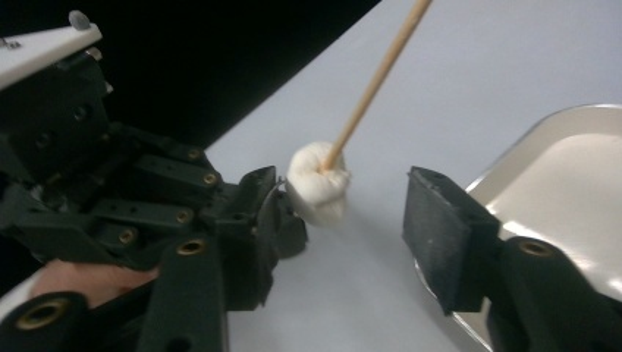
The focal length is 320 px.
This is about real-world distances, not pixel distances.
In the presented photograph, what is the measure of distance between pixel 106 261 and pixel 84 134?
56mm

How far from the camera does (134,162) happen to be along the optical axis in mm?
152

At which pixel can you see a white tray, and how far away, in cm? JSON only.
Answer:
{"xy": [558, 123], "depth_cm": 19.5}

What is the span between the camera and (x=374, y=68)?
0.364 metres

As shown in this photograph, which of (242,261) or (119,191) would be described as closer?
(242,261)

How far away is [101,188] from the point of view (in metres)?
0.138

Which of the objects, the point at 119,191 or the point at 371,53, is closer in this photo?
the point at 119,191

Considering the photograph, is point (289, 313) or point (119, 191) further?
point (289, 313)

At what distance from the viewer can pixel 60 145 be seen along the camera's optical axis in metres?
0.128

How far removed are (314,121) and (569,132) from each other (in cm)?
22.9

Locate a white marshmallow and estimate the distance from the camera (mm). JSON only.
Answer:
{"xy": [319, 192], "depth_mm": 102}

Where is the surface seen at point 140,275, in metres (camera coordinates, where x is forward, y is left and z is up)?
(0.149, 0.080, -0.047)

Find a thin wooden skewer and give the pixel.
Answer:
[374,81]

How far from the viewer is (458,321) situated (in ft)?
0.556

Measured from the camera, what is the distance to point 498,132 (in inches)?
9.05

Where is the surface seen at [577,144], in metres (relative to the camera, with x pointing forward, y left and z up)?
(0.194, -0.164, 0.019)

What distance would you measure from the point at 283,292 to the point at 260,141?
0.675 feet

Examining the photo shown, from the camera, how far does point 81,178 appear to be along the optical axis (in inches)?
5.43

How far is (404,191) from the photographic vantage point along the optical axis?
240mm

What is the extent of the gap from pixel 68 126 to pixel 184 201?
0.181 feet
